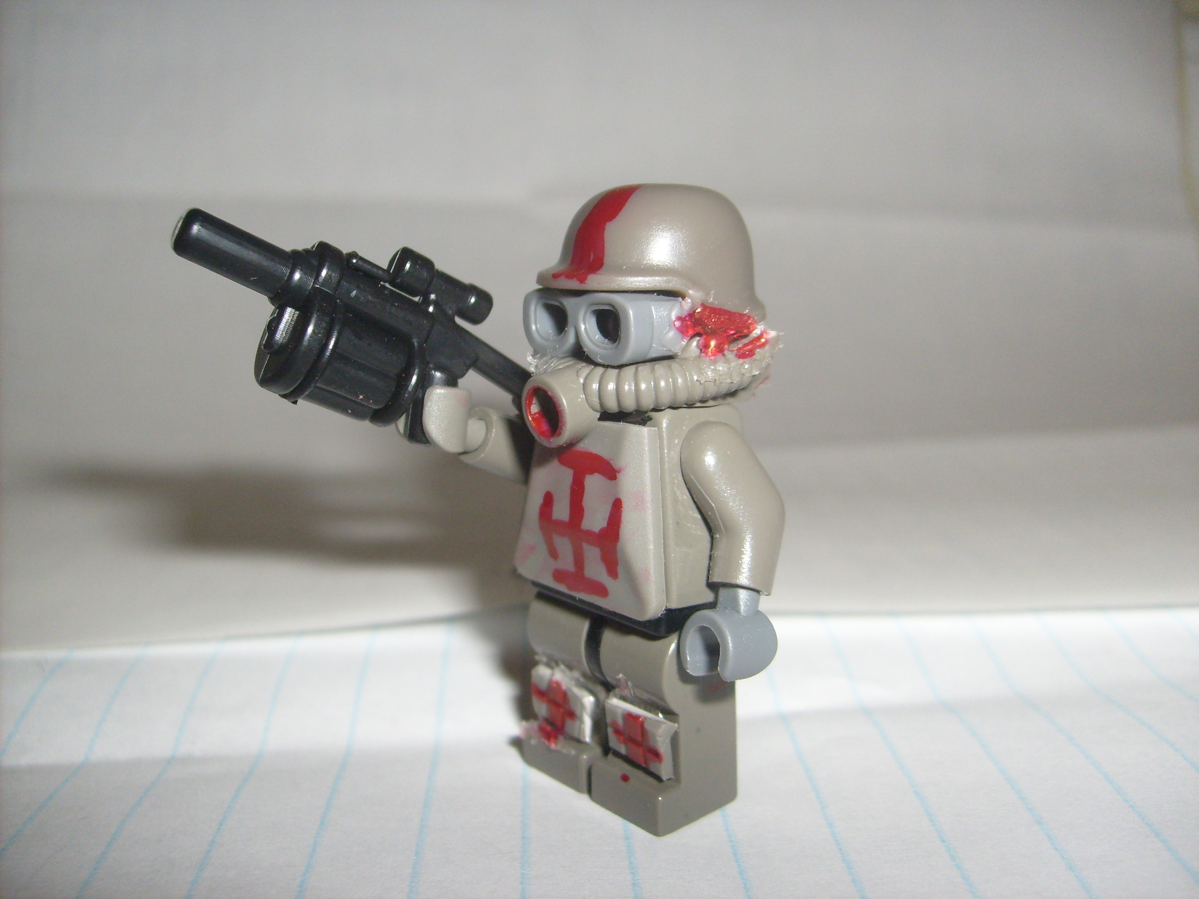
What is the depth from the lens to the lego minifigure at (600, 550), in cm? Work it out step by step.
Edges: (641, 186), (657, 836)
Physical span parallel to the image plane ≈ 4.6 cm
Apparent span = sqrt((657 - 641)^2 + (836 - 186)^2) = 650 px
Focal length ≈ 1210 px
Depth = focal length * physical span / apparent span = 1210 * 4.6 / 650 = 8.6 cm
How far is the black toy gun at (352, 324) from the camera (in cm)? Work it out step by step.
Edges: (180, 255), (520, 366)
Physical span parallel to the image plane ≈ 2.5 cm
Apparent span = sqrt((520 - 180)^2 + (366 - 255)^2) = 358 px
Depth = focal length * physical span / apparent span = 1210 * 2.5 / 358 = 8.4 cm
